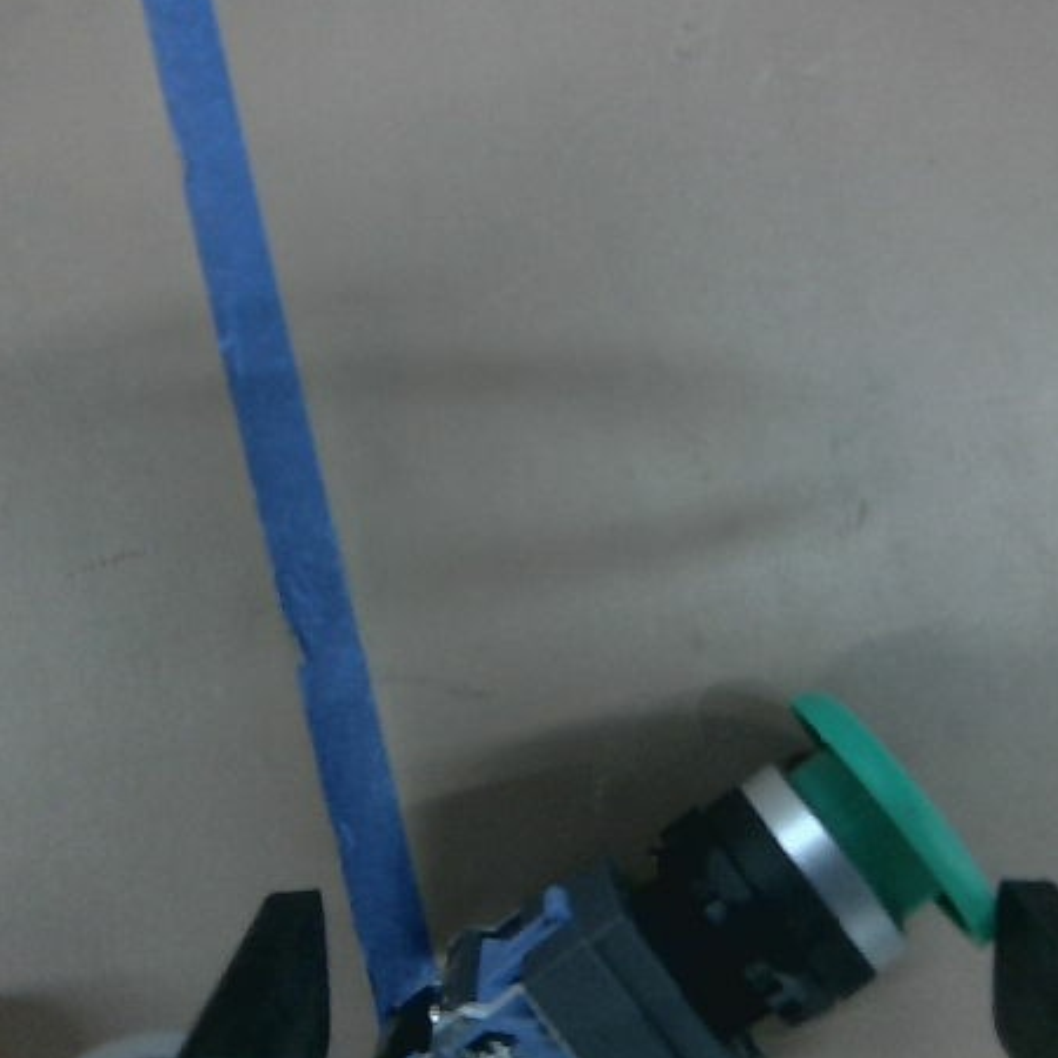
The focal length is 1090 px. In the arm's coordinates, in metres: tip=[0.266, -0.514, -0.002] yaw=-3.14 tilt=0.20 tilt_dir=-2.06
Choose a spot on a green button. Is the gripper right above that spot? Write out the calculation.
Green button: at (746, 892)
Spot straight below the gripper: (648, 912)
Offset right in the picture ≈ 0.011 m
Offset up in the picture ≈ 0.007 m
Picture right, in the arm's axes = (cos(yaw), sin(yaw)) = (cos(-3.14), sin(-3.14)) = (-1.000, -0.002)
Picture up, in the arm's axes = (-sin(yaw), cos(yaw)) = (0.002, -1.000)
Move = offset right × picture right + offset up × picture up = 0.011 × (-1.000, -0.002) + 0.007 × (0.002, -1.000) = (-0.011, -0.007) m
New position = tip + move = (0.266, -0.514) + (-0.011, -0.007) = (0.255, -0.521) m
Distance to move = √((-0.011)² + (-0.007)²) = 0.013 m
Lined up (within 0.02 m)? 0.013 < 0.02, so yes
